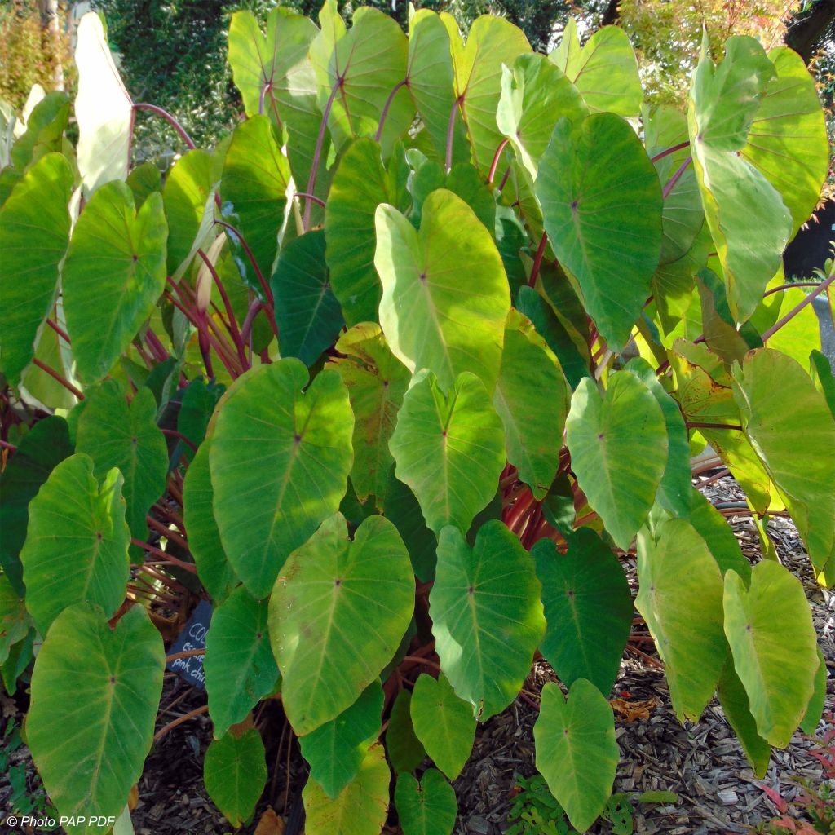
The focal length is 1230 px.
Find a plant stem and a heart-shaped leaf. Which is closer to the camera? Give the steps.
Plant stem: pixel (319, 149), depth ≈ 176.4 cm
Heart-shaped leaf: pixel (733, 176), depth ≈ 146.7 cm
Depths: 146.7 < 176.4
Closer to the camera: heart-shaped leaf
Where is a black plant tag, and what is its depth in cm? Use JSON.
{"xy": [192, 642], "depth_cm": 169.9}
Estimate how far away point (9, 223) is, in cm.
153.3
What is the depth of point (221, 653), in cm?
141.6
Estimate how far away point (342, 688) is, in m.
1.387
